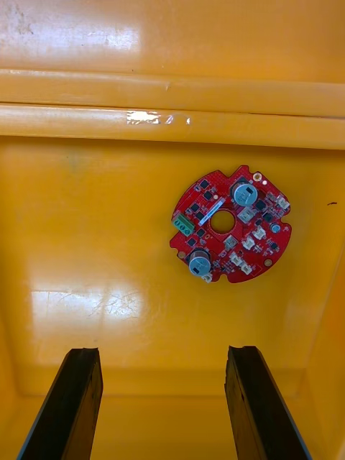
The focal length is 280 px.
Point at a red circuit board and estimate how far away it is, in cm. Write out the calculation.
Pixel: (265, 253)
Opposite edges: (185, 192), (279, 257)
Span in the image = √((279 - 185)² + (257 - 192)²) = 114 px
Real span ≈ 9.0 cm
Depth = focal length · real span / span in the image = 280 · 9.0 / 114 = 22.1 cm
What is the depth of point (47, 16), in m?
0.17
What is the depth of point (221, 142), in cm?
14.4
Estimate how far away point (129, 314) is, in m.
0.26
